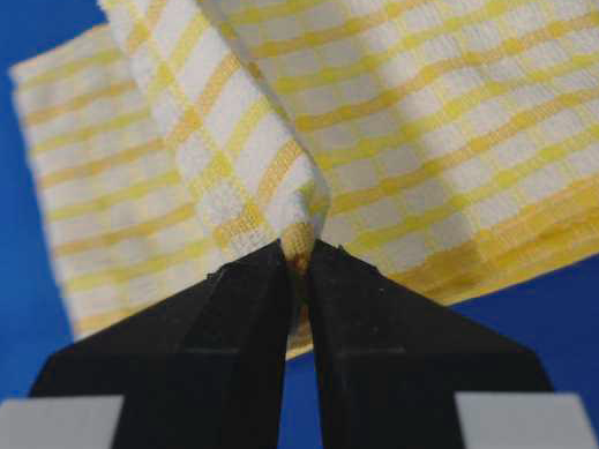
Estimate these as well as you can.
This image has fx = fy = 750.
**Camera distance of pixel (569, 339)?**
21.4 centimetres.

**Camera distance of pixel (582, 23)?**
23.9 centimetres.

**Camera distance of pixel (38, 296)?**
26.1 centimetres.

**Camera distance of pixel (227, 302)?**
10.7 centimetres.

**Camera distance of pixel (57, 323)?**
25.6 centimetres.

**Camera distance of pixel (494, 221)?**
21.7 centimetres.

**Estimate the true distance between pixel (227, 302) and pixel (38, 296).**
17.4 centimetres.

